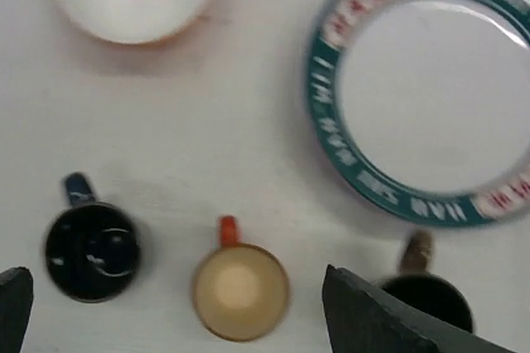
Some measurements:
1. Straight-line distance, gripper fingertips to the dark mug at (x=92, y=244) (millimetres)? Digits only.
239
